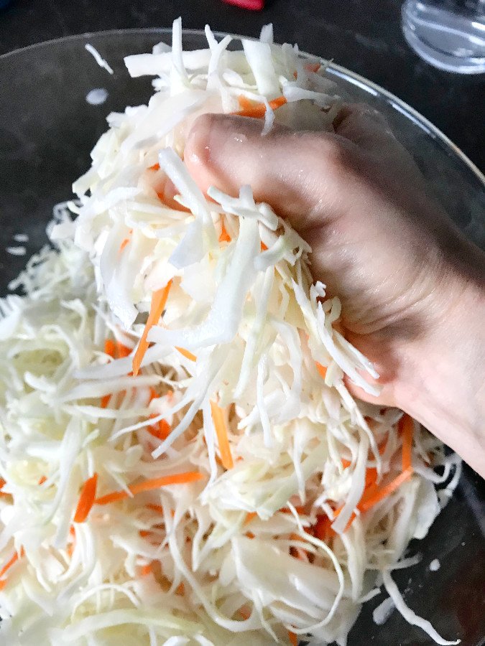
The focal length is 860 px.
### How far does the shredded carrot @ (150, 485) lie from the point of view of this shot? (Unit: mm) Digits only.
325

